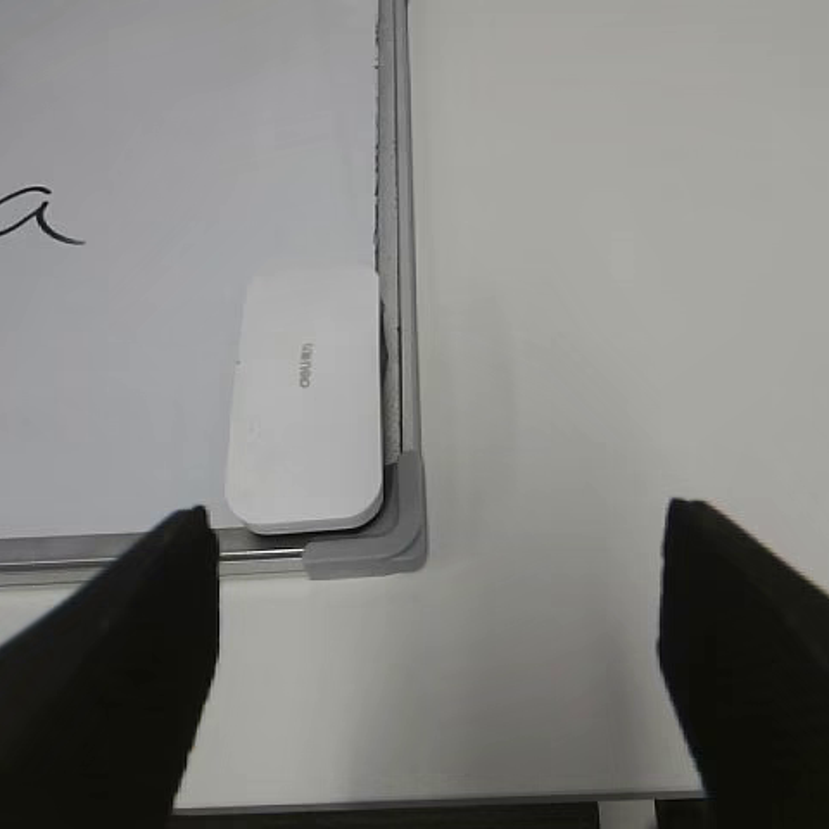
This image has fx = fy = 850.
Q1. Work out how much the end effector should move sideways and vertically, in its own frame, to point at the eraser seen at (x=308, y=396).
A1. 49mm left, 77mm down

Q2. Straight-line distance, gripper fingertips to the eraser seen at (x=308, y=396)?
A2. 239mm

